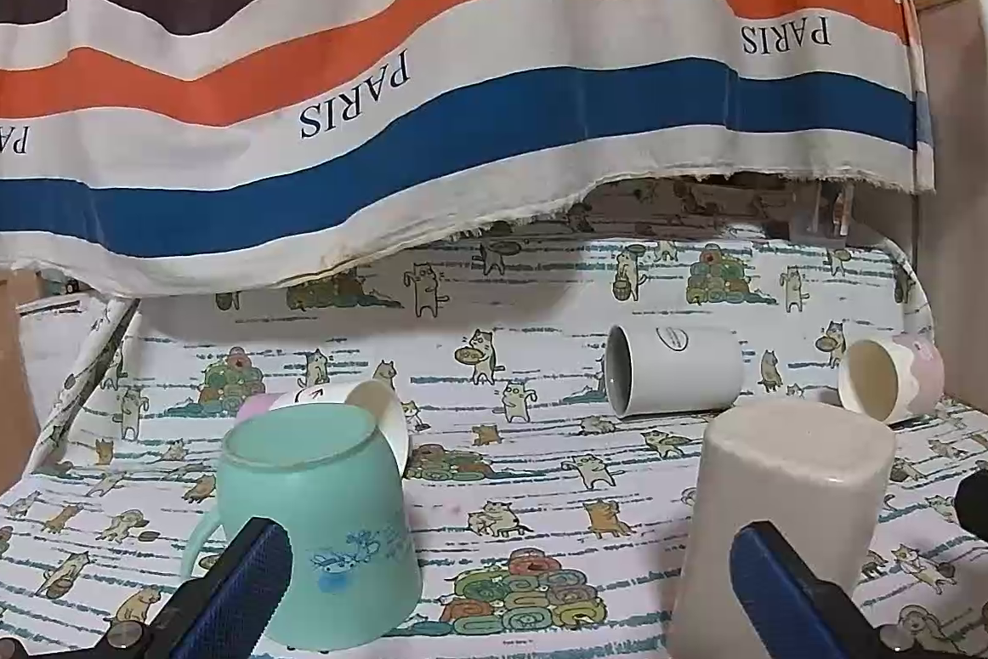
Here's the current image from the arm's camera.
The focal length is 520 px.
Operator: To centre the mint-green mug by extending the frame, which side should I extend, right or left?
Robot: left
Operator: To close the gap between the white cup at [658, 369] and the mint-green mug by moving only the white cup, which way should the arm slide it in the image, left or right?
Robot: left
Operator: At a constant speed, which of the white cup or the mint-green mug would the camera reach later if heading straight for it?
Robot: the white cup
Operator: Of the statements the white cup is nearer or the mint-green mug is nearer, regarding closeness to the lens, which one is an error?
Robot: the white cup is nearer
